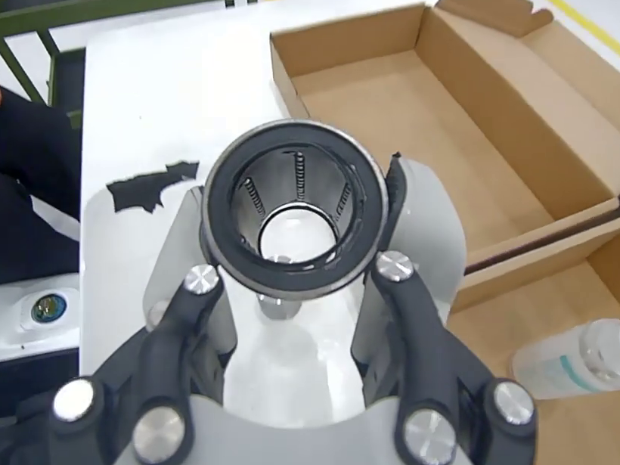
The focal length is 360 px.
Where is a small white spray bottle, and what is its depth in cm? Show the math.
Location: (599, 355)
Endpoints: (596, 320), (606, 391)
Apparent size = √((606 − 596)² + (391 − 320)²) = 72 px
True size ≈ 4.0 cm
Distance from the camera = focal length × true size / apparent size = 360 × 4.0 / 72 = 20.0 cm
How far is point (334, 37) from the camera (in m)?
0.45
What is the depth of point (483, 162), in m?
0.39
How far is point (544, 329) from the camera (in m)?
0.29
